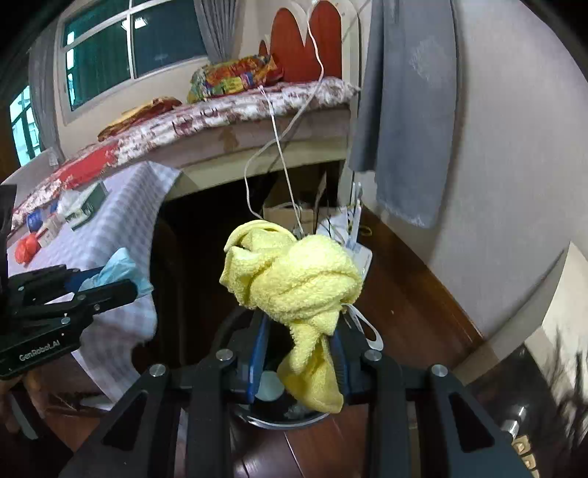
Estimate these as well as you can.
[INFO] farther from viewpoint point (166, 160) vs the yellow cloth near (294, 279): Point (166, 160).
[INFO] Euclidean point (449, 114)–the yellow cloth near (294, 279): 41.3 cm.
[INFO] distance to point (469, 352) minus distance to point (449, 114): 20.1 cm.
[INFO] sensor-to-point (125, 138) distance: 48.1 cm.
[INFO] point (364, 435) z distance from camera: 38.4 cm.
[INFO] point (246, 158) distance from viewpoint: 66.7 cm.
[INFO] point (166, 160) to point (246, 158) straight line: 25.6 cm.
